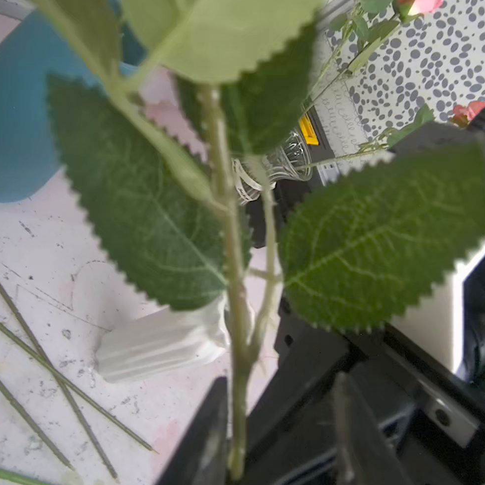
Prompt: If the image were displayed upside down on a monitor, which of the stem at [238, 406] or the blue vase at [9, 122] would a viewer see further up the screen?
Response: The stem

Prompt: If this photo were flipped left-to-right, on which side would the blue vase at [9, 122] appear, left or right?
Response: Right

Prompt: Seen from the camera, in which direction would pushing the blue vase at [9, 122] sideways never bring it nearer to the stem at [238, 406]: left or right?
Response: Left

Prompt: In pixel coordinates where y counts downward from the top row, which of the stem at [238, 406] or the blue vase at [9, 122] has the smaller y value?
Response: The blue vase

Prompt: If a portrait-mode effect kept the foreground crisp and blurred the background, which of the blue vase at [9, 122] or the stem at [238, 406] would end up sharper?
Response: The stem

